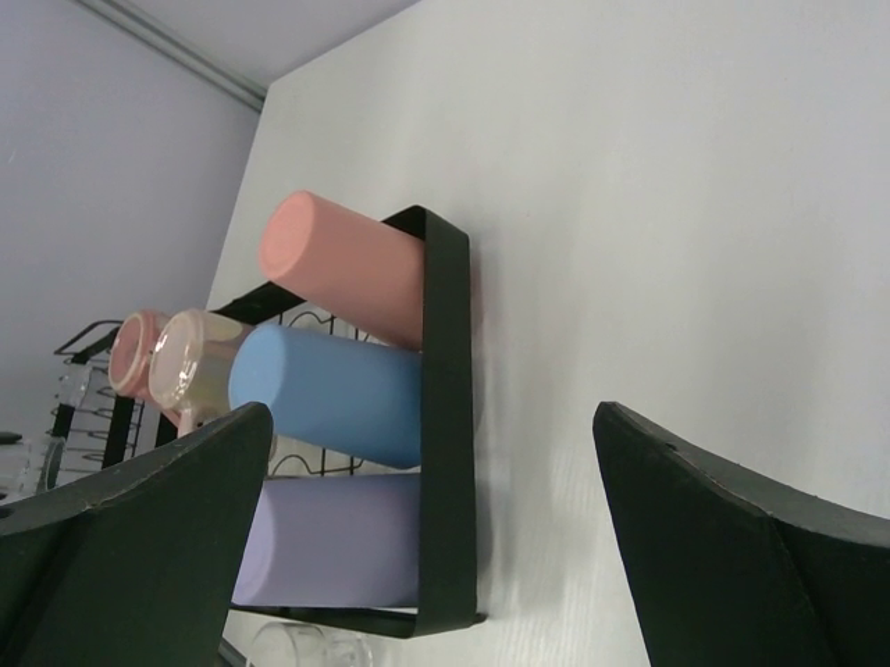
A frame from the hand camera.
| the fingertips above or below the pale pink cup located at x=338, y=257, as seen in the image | below |
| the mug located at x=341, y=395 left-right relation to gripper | left |
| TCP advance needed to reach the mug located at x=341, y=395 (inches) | 3.9 |
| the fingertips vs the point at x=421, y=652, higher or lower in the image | higher |
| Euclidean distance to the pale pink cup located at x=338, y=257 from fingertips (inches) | 8.1 |
